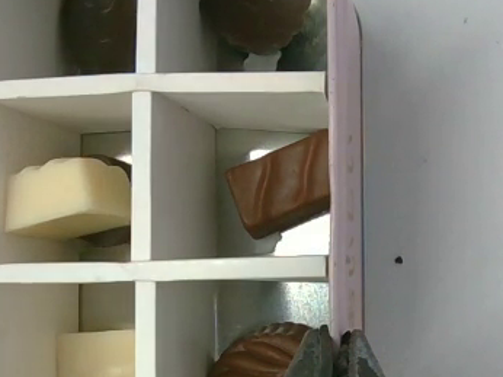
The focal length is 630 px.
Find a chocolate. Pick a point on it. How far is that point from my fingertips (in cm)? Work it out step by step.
Where the fingertips would meet: at (335, 342), depth ~ 15.0 cm
Chocolate: at (279, 182), depth ~ 17.2 cm
Ahead = object depth - fingertip depth = 17.2 - 15.0 = 2.2 cm
Right of the fingertips ~ -1.6 cm
Down from the fingertips ~ -4.1 cm
Straight-line distance = sqrt(ahead**2 + right**2 + down**2) = sqrt(2.2**2 + (-1.6)**2 + (-4.1)**2) = 4.9 cm
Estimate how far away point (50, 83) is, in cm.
15.5
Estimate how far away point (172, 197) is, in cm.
16.2
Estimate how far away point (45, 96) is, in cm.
15.7
